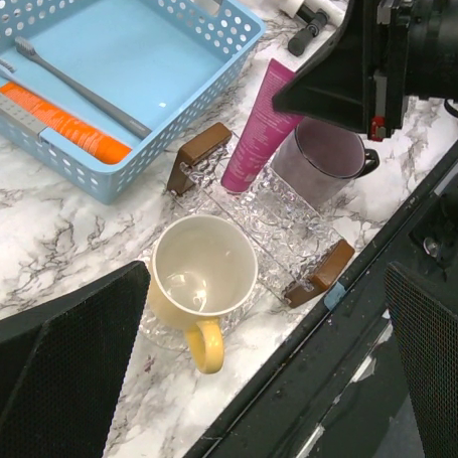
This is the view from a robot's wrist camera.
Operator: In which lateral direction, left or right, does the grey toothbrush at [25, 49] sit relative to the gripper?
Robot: left
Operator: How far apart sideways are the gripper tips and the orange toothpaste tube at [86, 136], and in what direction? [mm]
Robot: 186 mm to the left
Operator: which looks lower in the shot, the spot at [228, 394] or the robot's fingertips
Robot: the spot at [228, 394]
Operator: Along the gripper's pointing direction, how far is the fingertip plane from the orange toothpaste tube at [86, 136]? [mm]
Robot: about 228 mm
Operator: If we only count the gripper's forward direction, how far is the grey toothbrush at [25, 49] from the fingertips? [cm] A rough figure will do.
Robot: about 32 cm
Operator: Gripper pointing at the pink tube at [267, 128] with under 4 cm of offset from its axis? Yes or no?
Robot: no
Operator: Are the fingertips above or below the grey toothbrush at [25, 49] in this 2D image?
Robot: below
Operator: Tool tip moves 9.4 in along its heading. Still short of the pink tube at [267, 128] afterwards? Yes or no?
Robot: no
